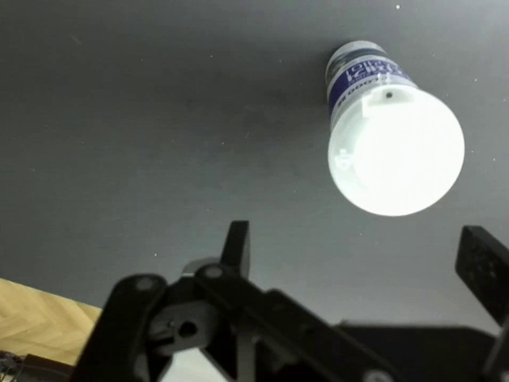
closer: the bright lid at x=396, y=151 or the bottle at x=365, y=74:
bright lid
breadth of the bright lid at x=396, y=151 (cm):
6.0
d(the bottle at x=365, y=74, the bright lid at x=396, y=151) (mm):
84
